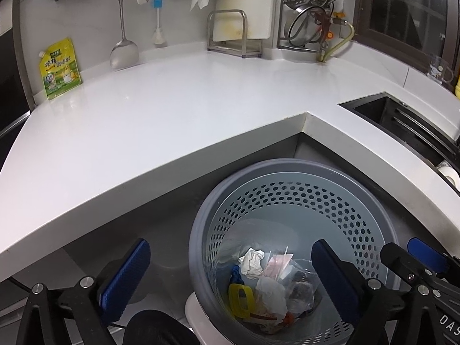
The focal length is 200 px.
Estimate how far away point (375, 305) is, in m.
0.049
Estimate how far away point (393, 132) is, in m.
0.494
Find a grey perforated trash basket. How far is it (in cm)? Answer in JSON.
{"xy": [279, 203], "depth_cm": 33.6}
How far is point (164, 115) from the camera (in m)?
0.243
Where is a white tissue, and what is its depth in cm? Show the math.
Position in the image: (250, 262)
Endpoints: (238, 261), (260, 264)
Size in pixels = sqrt((260 - 238)^2 + (264 - 261)^2) = 22 px
True size: about 4.4 cm
Depth = focal length * true size / size in pixels = 200 * 4.4 / 22 = 40.0 cm
